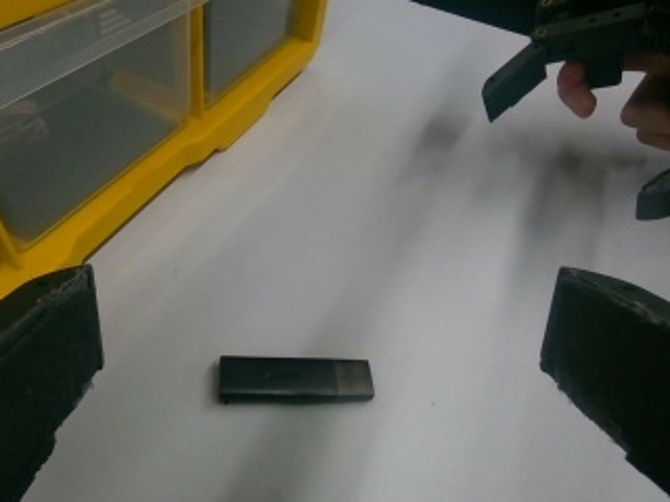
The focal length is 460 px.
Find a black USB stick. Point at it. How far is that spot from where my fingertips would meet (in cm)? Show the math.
Where the fingertips would meet: pixel (319, 281), depth ≈ 11.4 cm
Black USB stick: pixel (294, 379), depth ≈ 17.8 cm
Forward = object depth − fingertip depth = 17.8 − 11.4 = 6.4 cm
Right of the fingertips ≈ -0.4 cm
Down from the fingertips ≈ 4.3 cm
Distance = √(forward² + right² + down²) = √(6.4² + (-0.4)² + 4.3²) = 7.7 cm
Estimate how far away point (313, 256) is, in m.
0.231
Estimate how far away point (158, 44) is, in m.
0.189
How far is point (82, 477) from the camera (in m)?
0.156
